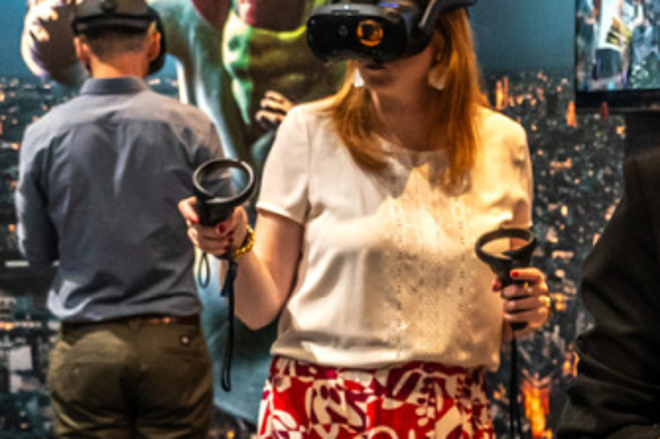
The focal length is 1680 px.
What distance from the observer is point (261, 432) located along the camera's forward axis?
283 cm

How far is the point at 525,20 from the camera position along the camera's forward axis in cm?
454

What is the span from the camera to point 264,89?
19.1 ft

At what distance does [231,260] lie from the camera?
2570mm

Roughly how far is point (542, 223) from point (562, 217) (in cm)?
18

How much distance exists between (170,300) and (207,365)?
0.65ft

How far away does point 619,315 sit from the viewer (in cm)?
158

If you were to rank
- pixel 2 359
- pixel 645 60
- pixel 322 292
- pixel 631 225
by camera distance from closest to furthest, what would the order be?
1. pixel 631 225
2. pixel 322 292
3. pixel 645 60
4. pixel 2 359

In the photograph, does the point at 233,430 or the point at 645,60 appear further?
the point at 233,430

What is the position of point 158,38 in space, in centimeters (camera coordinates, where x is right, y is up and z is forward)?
(-43, 46, 430)

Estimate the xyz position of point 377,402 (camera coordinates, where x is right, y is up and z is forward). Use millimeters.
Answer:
(75, -292, 2674)

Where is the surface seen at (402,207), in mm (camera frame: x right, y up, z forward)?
(118, 19, 2708)

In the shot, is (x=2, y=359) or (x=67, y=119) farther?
(x=2, y=359)

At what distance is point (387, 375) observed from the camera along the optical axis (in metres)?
2.69

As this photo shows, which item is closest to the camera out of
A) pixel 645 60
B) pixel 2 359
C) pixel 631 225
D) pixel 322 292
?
pixel 631 225

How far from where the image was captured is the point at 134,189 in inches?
158

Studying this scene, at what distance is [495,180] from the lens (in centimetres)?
279

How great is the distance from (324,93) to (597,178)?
6.33 feet

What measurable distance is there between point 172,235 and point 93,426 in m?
0.49

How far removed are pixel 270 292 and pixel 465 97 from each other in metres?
0.45

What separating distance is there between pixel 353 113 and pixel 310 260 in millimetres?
251

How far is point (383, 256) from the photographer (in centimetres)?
268
